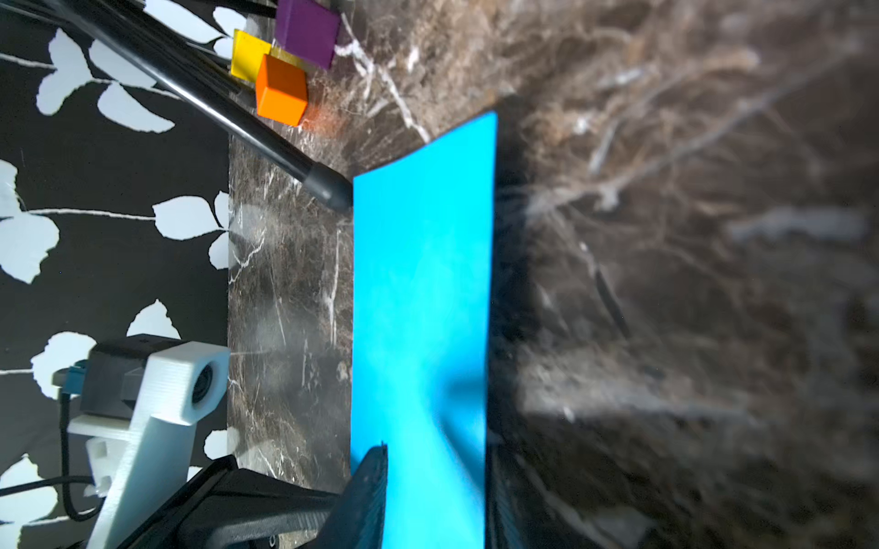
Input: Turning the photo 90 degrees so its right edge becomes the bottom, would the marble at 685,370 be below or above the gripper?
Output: below
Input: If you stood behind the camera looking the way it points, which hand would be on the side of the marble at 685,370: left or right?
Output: right
